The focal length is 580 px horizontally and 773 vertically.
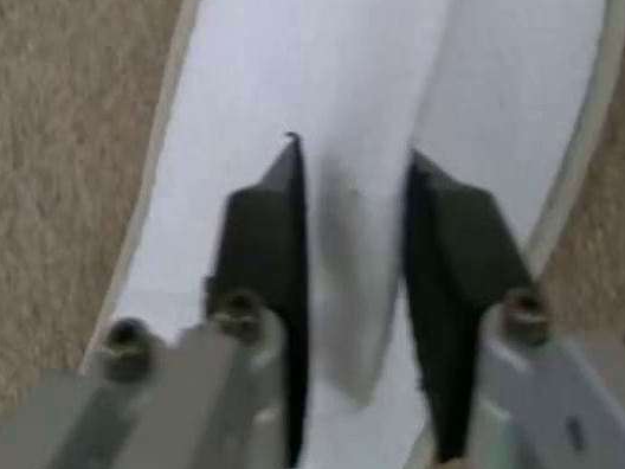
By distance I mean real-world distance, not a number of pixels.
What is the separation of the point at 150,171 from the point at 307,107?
0.188ft

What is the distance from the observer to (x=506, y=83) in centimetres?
14.7

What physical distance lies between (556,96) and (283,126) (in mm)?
72

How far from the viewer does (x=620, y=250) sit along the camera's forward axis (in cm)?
16.1

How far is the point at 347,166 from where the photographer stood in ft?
0.438

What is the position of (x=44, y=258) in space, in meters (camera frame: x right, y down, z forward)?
(-0.084, 0.005, 0.177)

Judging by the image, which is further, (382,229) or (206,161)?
(206,161)

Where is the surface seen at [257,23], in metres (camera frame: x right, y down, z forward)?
(-0.016, -0.044, 0.157)

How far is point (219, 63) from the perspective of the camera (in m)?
0.165

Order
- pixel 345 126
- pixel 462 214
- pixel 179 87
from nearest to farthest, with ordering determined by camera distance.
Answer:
1. pixel 462 214
2. pixel 345 126
3. pixel 179 87

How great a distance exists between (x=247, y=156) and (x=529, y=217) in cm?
7.8

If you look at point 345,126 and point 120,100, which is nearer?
point 345,126

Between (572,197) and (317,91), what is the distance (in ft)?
0.245

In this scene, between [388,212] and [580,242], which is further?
[580,242]

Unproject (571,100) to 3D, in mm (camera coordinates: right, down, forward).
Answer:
(69, -27, 151)

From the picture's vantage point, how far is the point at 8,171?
17.7 cm

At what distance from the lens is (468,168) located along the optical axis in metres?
0.153

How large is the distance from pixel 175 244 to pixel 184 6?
0.055m

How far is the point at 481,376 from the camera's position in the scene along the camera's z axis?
8.5 cm

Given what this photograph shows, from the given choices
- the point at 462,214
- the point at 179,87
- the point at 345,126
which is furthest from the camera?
the point at 179,87

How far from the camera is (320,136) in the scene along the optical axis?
14.1cm

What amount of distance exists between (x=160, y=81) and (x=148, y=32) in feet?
0.040

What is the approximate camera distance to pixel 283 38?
0.498ft
